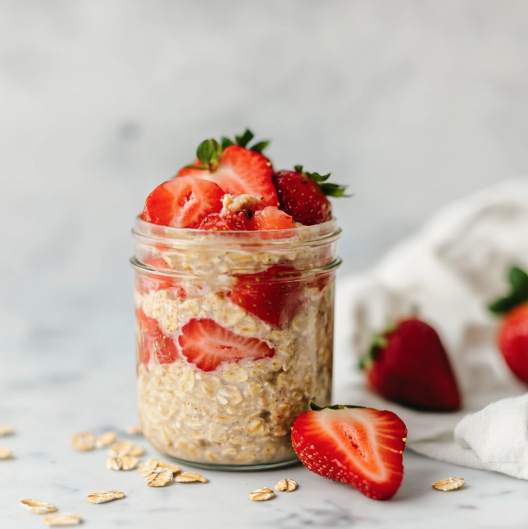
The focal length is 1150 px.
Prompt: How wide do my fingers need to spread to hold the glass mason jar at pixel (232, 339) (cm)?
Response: Approximately 6.7 cm.

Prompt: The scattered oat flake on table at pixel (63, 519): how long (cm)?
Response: Approximately 1.2 cm.

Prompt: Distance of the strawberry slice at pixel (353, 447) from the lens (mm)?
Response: Approximately 378 mm.

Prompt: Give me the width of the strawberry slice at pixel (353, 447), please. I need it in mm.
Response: Approximately 26 mm.

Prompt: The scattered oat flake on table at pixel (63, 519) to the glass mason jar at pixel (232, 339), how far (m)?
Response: Approximately 0.080 m.

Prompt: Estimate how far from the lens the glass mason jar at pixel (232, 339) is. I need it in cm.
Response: Approximately 38.6 cm.

